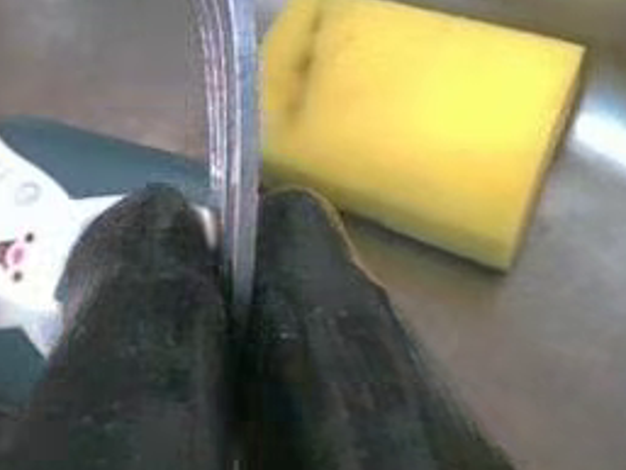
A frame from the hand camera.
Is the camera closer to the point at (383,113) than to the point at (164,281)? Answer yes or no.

No

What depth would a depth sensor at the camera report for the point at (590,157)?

Approximately 28.5 centimetres

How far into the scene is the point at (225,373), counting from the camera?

Approximately 7.1 centimetres

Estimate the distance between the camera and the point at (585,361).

Approximately 26.9 centimetres

